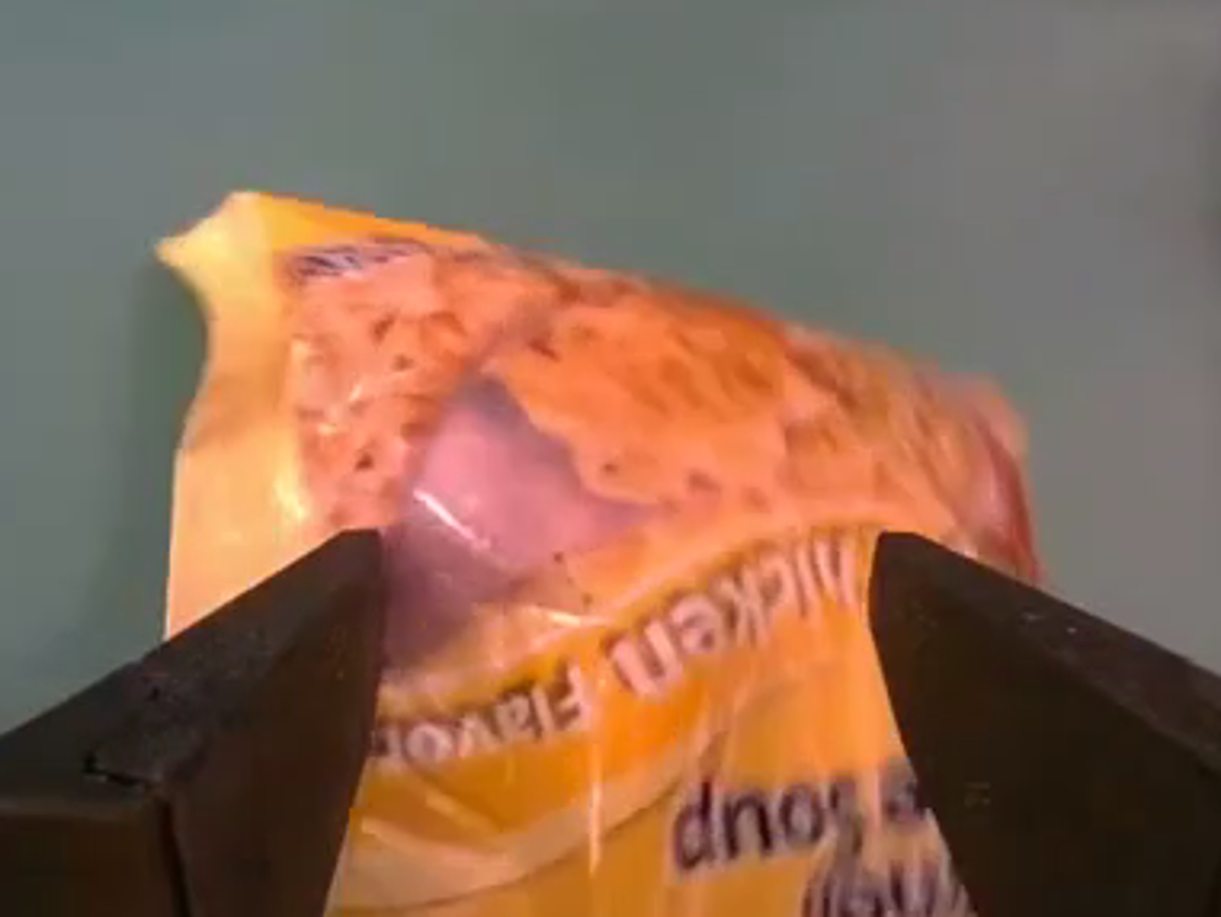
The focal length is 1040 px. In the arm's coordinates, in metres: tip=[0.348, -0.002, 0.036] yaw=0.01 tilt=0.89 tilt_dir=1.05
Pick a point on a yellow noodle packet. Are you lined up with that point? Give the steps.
Yellow noodle packet: at (594, 578)
Spot straight below the gripper: (612, 582)
Error right in the image ≈ -0.002 m
Error up in the image ≈ 0.000 m
Image right, in the arm's axes = (cos(yaw), sin(yaw)) = (cos(0.01), sin(0.01)) = (1.000, 0.010)
Image up, in the arm's axes = (-sin(yaw), cos(yaw)) = (-0.010, 1.000)
Move = error right × image right + error up × image up = -0.002 × (1.000, 0.010) + 0.000 × (-0.010, 1.000) = (-0.002, 0.000) m
Goal = tip + move = (0.348, -0.002) + (-0.002, 0.000) = (0.346, -0.002) m
Length of the move = √((-0.002)² + 0.000²) = 0.002 m
Lined up (within 0.02 m)? 0.002 < 0.02, so yes
